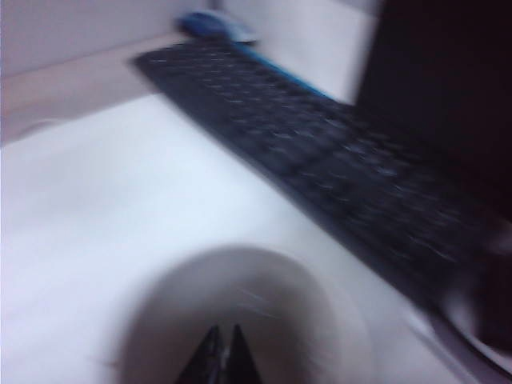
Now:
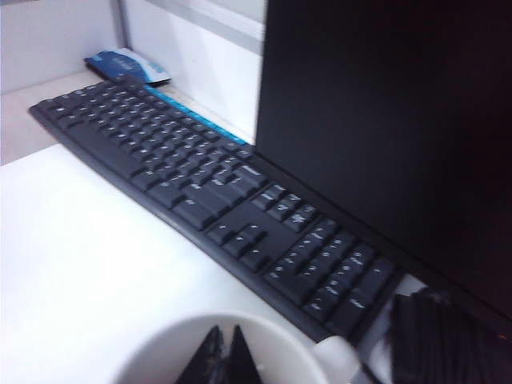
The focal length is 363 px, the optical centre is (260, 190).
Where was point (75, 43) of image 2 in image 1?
[171, 4]
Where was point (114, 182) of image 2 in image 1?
[206, 129]
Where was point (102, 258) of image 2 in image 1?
[194, 195]
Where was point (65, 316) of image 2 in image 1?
[161, 241]
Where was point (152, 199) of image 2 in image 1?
[240, 145]
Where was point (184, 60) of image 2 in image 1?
[273, 19]
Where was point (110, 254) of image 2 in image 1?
[201, 192]
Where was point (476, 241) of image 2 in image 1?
out of view
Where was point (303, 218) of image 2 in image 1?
[392, 173]
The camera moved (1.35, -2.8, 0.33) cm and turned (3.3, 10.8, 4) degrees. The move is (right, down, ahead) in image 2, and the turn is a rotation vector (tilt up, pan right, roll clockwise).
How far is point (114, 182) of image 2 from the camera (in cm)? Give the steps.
Same point in image 1: (206, 129)
Lens distortion: small
Corrected for the turn = (206, 129) rotated by (-3.3, -10.8, -4) degrees = (130, 154)
Shift in y = 154 - 182 = -28 px
Pixels from centre = 154 - 190 = -36 px
Depth = (focal length * move down - pixels from centre * move ahead) / shift = (363 * (-2.8) - (-36) * 0.33) / (-28) = (-1016.4 - (-11.88)) / (-28) = -1004.52 / (-28) = 35.9 cm
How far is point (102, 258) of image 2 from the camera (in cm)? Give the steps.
Same point in image 1: (194, 195)
Lens distortion: small
Corrected for the turn = (194, 195) rotated by (-3.3, -10.8, -4) degrees = (121, 224)
Shift in y = 224 - 258 = -34 px
Pixels from centre = 224 - 190 = 34 px
Depth = (focal length * move down - pixels from centre * move ahead) / shift = (363 * (-2.8) - 34 * 0.33) / (-34) = (-1016.4 - 11.22) / (-34) = -1027.62 / (-34) = 30.2 cm
